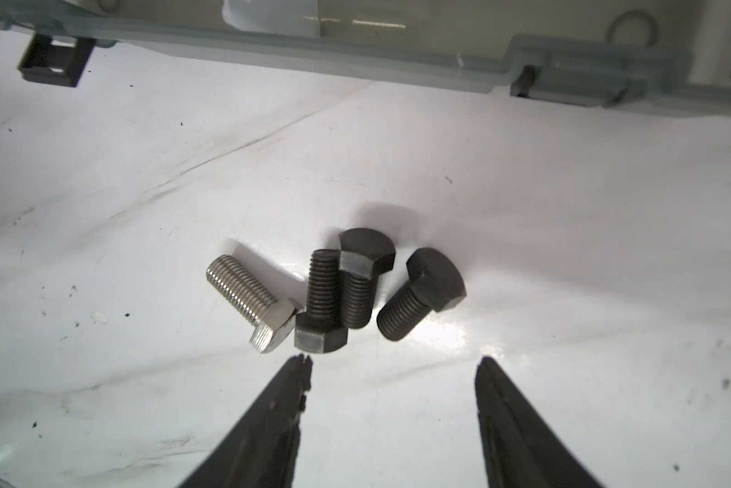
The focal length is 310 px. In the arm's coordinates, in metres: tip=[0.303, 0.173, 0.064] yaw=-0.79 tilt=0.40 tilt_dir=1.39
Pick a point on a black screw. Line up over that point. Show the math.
Black screw: pixel (434, 290)
Going straight down, the gripper lands at: (405, 318)
Offset right in the image ≈ 0.013 m
Offset up in the image ≈ 0.014 m
Image right, in the arm's axes = (cos(yaw), sin(yaw)) = (cos(-0.79), sin(-0.79)) = (0.704, -0.710)
Image up, in the arm's axes = (-sin(yaw), cos(yaw)) = (0.710, 0.704)
Move = offset right × image right + offset up × image up = 0.013 × (0.704, -0.710) + 0.014 × (0.710, 0.704) = (0.019, 0.001) m
New position = tip + move = (0.303, 0.173) + (0.019, 0.001) = (0.322, 0.174) m
Distance to move = √(0.019² + 0.001²) = 0.019 m
Already lined up (within 0.02 m)? 0.019 < 0.02, so yes
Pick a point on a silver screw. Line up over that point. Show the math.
Silver screw: pixel (267, 311)
Going straight down, the gripper lands at: (405, 318)
Offset right in the image ≈ -0.066 m
Offset up in the image ≈ -0.005 m, after correcting for the viewing angle (in raw pixels, the point is above the landing spot)
Image right, in the arm's axes = (cos(yaw), sin(yaw)) = (cos(-0.79), sin(-0.79)) = (0.704, -0.710)
Image up, in the arm's axes = (-sin(yaw), cos(yaw)) = (0.710, 0.704)
Move = offset right × image right + offset up × image up = -0.066 × (0.704, -0.710) + (-0.005) × (0.710, 0.704) = (-0.050, 0.043) m
New position = tip + move = (0.303, 0.173) + (-0.050, 0.043) = (0.253, 0.216) m
Distance to move = √((-0.050)² + 0.043²) = 0.066 m
Already lined up (within 0.02 m)? 0.066 ≥ 0.02, so no
